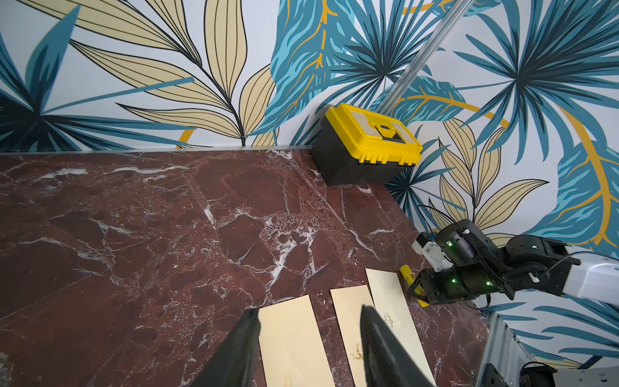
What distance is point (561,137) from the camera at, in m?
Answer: 0.545 meters, roughly.
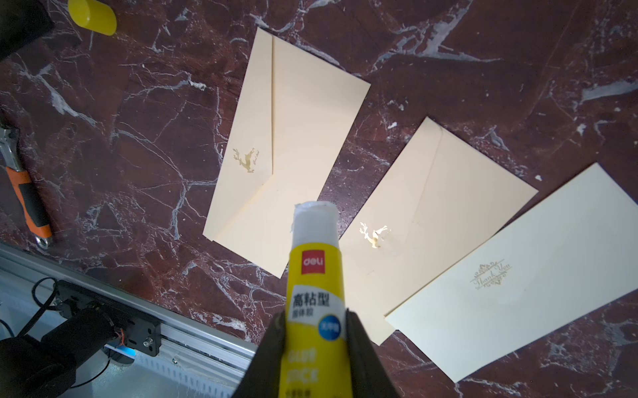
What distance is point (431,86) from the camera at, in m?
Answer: 0.183 meters, roughly.
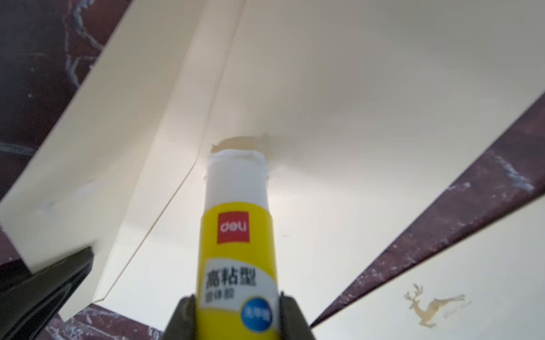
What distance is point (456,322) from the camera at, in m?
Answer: 0.177 meters, roughly.
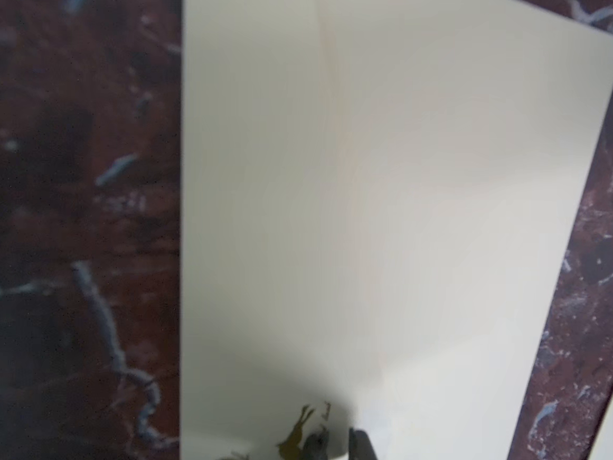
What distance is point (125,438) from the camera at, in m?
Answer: 0.080 meters, roughly.
